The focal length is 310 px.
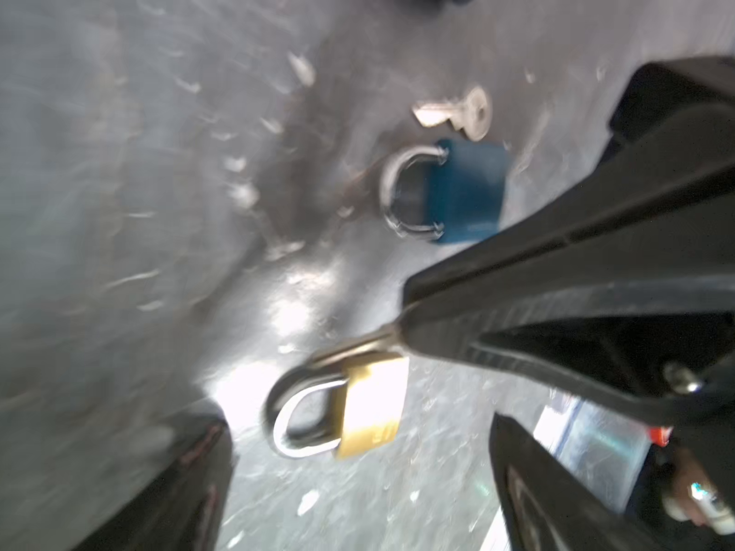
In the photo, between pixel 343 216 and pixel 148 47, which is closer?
pixel 148 47

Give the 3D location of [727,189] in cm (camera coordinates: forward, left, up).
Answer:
(6.2, -7.3, 1.6)

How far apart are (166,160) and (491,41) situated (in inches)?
5.07

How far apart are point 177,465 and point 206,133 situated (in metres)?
0.07

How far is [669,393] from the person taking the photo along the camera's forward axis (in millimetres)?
77

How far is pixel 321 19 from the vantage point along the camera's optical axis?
0.272 ft

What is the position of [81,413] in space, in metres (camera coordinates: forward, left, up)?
(0.074, 0.069, -0.031)

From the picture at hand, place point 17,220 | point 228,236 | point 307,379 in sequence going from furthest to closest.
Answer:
point 307,379
point 228,236
point 17,220

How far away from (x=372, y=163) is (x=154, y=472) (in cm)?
10.8

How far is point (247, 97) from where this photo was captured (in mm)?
77

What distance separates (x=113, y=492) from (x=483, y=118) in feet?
0.56

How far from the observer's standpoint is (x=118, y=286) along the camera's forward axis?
0.236ft

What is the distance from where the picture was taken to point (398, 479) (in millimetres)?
161

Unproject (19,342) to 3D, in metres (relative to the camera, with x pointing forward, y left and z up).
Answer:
(0.065, 0.073, -0.013)

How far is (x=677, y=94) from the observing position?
0.08 meters

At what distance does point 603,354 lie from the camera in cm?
8.6

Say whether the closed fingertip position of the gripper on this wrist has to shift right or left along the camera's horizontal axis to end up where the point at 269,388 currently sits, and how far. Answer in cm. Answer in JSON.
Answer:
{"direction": "left", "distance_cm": 3.0}

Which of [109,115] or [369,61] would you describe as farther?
[369,61]

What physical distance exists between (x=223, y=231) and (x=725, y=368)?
0.12 metres

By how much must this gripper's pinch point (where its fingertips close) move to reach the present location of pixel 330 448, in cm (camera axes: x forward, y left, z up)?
(2.6, 1.2, -1.6)

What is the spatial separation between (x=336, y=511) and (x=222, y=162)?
0.14 m

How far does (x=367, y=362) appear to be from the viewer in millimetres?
118

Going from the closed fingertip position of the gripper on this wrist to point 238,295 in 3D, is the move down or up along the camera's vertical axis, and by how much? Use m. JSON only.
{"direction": "up", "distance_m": 0.041}

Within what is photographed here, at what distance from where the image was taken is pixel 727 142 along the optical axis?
0.06 metres

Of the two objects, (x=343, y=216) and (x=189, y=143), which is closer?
(x=189, y=143)

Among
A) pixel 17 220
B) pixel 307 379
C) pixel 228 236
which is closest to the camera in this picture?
pixel 17 220

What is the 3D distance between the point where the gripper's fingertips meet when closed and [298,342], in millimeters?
35
